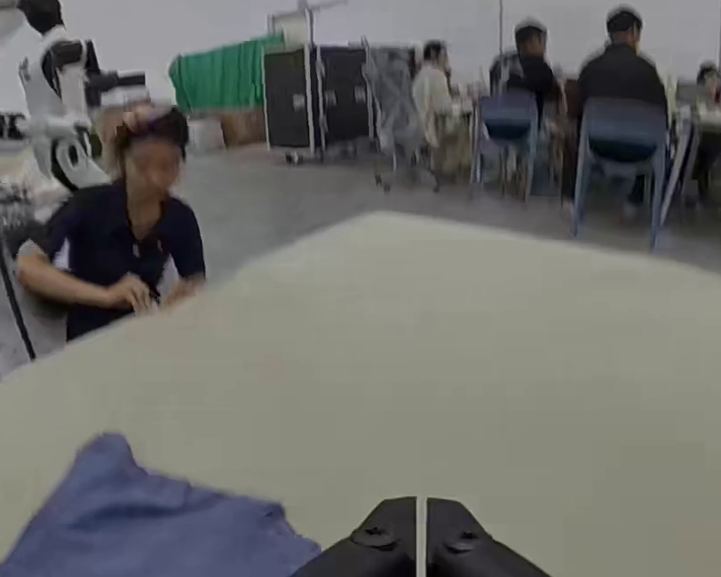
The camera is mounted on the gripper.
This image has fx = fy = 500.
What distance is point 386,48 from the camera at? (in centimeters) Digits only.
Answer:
353.4
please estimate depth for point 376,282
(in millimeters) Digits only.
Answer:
1063
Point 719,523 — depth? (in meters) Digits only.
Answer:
0.394
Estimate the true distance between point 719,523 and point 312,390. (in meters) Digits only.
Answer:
0.553
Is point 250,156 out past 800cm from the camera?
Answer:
No.
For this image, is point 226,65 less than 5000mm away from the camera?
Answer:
No.
